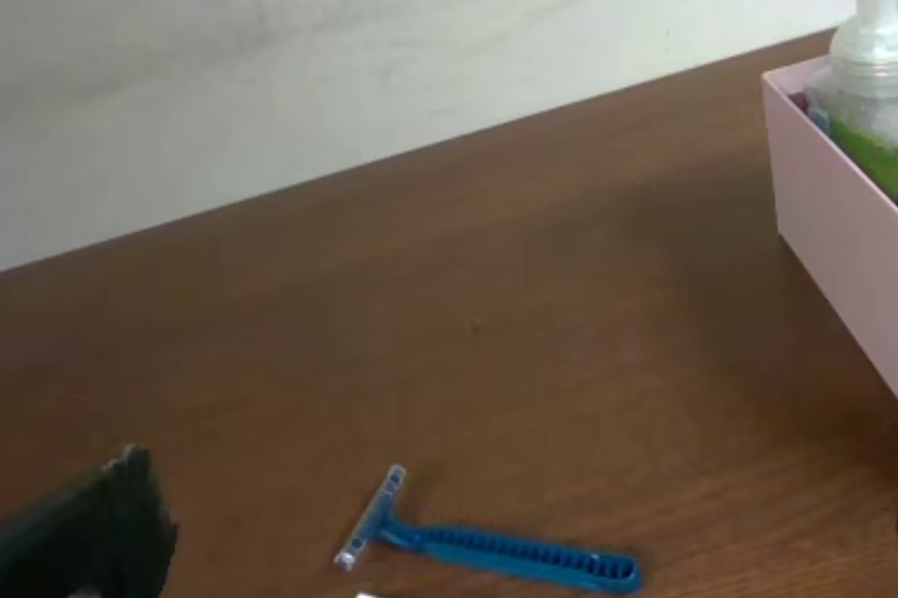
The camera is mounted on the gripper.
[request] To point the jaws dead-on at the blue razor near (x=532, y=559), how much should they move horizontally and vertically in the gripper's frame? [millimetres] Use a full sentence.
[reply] To center the blue razor near (x=532, y=559) on the tool axis, the gripper moves 3 mm left and 163 mm down.
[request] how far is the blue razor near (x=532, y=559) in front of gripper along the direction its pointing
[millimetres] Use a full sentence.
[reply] Depth-wise, along the approach, the blue razor near (x=532, y=559) lies in front of the fingers by 125 mm.
